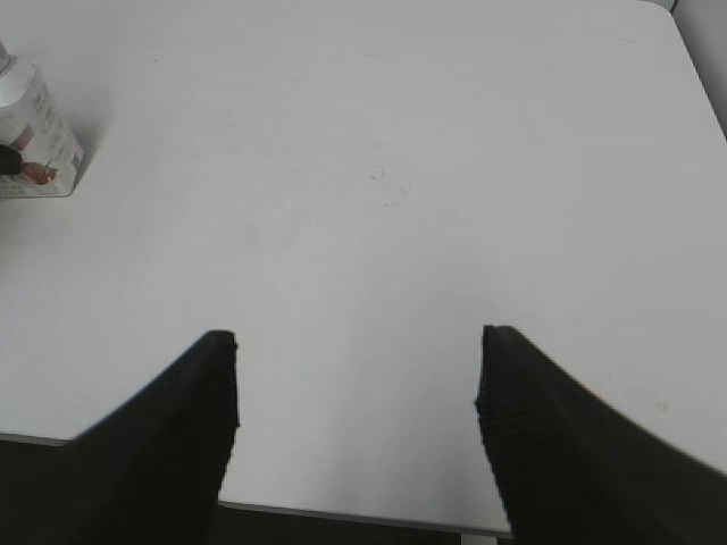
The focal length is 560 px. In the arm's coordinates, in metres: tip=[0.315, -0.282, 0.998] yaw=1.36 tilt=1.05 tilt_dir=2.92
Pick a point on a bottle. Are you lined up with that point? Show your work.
Bottle: at (34, 130)
Where the gripper would land if lowered vertically: (345, 542)
Offset right in the picture ≈ -0.223 m
Offset up in the picture ≈ 0.256 m
Picture right, in the arm's axes = (cos(yaw), sin(yaw)) = (cos(1.36), sin(1.36)) = (0.209, 0.978)
Picture up, in the arm's axes = (-sin(yaw), cos(yaw)) = (-0.978, 0.209)
Move = offset right * picture right + offset up * picture up = -0.223 * (0.209, 0.978) + 0.256 * (-0.978, 0.209) = (-0.297, -0.165) m
New position = tip + move = (0.315, -0.282) + (-0.297, -0.165) = (0.018, -0.447) m
Length of the move = sqrt((-0.297)^2 + (-0.165)^2) = 0.340 m
Lined up (within 0.02 m)? 0.340 >= 0.02, so no
